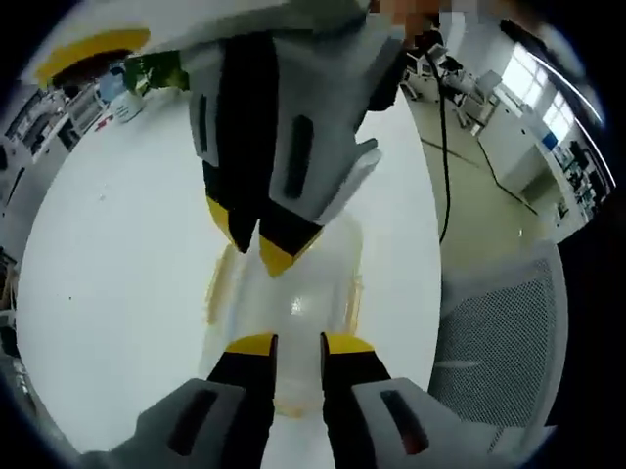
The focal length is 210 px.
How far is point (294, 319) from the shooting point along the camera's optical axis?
20.8cm

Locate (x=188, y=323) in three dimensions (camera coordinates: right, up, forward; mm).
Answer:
(-140, -100, 194)

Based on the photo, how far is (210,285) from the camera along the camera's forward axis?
21.4 centimetres

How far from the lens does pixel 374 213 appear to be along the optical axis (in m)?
0.268

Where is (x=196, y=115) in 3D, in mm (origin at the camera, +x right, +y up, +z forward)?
(-52, 56, 73)

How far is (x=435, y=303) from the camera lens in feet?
0.725

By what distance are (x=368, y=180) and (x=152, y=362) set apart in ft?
1.290

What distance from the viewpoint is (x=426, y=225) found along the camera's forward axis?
0.880ft

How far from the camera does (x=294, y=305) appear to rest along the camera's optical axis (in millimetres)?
215

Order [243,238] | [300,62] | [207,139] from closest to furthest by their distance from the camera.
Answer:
[300,62] → [207,139] → [243,238]

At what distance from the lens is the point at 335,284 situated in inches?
8.93

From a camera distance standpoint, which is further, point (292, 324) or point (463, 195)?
point (463, 195)

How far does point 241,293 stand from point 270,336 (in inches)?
5.02

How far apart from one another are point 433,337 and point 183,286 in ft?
1.031

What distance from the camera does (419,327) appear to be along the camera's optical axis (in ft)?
0.682

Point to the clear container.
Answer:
[293, 303]

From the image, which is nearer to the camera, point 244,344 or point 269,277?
point 244,344

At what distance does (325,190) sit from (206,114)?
0.063m
